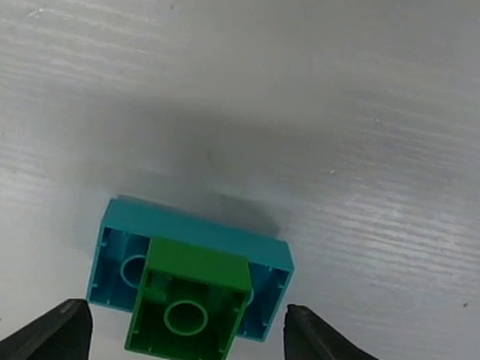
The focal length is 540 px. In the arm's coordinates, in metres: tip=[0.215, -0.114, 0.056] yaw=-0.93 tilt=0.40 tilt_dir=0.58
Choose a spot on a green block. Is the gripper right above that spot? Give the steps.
Green block: pixel (195, 289)
Going straight down, the gripper lands at: (182, 297)
Error right in the picture ≈ 0.004 m
Error up in the picture ≈ 0.001 m
Picture right, in the arm's axes = (cos(yaw), sin(yaw)) = (cos(-0.93), sin(-0.93)) = (0.598, -0.802)
Picture up, in the arm's axes = (-sin(yaw), cos(yaw)) = (0.802, 0.598)
Move = error right × picture right + error up × picture up = 0.004 × (0.598, -0.802) + 0.001 × (0.802, 0.598) = (0.003, -0.003) m
Target = tip + move = (0.215, -0.114) + (0.003, -0.003) = (0.218, -0.117) m
Distance to move = √(0.003² + (-0.003)²) = 0.004 m
Lined up (within 0.02 m)? 0.004 < 0.02, so yes
